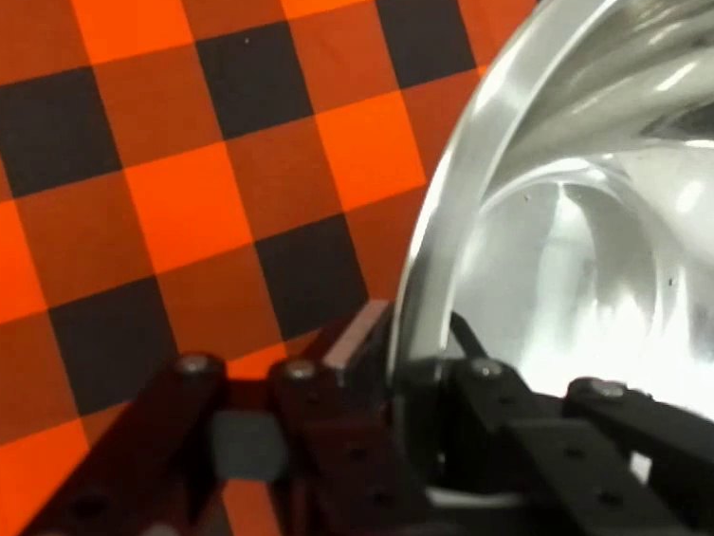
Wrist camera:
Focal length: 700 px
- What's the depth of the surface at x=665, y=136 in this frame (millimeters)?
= 202
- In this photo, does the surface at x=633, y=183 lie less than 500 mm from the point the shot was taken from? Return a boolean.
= True
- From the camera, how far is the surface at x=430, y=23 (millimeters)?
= 300
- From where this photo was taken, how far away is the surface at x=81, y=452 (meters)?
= 0.232
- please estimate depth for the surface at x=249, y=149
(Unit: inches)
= 10.4
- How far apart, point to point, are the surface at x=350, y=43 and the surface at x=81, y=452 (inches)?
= 7.4
